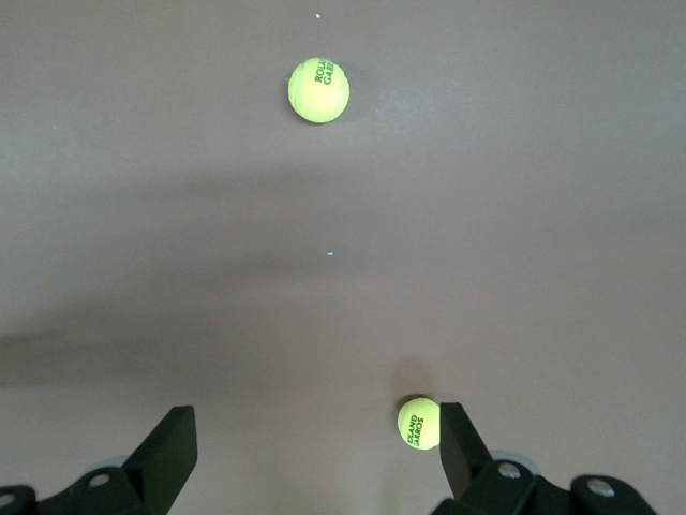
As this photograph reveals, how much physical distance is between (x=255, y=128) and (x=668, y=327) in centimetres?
64.4

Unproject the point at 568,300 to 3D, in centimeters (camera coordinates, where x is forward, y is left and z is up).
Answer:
(58.2, -31.5, -5.9)

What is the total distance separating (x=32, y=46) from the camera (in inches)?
18.45

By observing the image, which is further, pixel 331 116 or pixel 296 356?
pixel 296 356

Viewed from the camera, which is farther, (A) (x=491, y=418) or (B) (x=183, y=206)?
(A) (x=491, y=418)

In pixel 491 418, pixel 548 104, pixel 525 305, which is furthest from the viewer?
pixel 491 418

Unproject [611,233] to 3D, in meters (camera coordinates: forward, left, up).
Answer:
(0.558, -0.361, 0.035)

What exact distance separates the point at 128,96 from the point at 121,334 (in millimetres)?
312

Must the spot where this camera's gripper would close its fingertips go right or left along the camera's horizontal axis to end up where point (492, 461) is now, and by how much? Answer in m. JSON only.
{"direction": "right", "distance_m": 0.049}

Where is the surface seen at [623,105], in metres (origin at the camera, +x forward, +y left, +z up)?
(0.513, -0.347, 0.192)

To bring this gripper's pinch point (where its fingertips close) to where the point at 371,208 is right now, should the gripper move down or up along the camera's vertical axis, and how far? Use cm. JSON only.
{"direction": "up", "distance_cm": 12.5}

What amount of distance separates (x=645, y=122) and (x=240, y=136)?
1.668ft

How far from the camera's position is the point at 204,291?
556mm

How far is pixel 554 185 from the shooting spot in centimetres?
53.7

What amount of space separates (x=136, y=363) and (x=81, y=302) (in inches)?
4.36

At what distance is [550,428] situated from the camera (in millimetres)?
641

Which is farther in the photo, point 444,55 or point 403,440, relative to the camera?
point 403,440

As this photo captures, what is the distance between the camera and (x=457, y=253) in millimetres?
556

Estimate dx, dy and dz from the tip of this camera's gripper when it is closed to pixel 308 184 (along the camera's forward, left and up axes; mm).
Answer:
(360, 36, 154)

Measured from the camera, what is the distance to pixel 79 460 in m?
0.620

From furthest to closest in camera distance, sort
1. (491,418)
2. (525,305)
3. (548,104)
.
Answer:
(491,418), (525,305), (548,104)

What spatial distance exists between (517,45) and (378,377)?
0.467 meters

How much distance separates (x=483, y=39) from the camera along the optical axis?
48.6 centimetres

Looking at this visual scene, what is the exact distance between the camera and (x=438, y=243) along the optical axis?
552 mm

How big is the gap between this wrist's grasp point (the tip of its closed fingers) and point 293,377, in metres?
0.451

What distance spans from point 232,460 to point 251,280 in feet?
0.967

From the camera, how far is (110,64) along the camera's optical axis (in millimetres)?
477
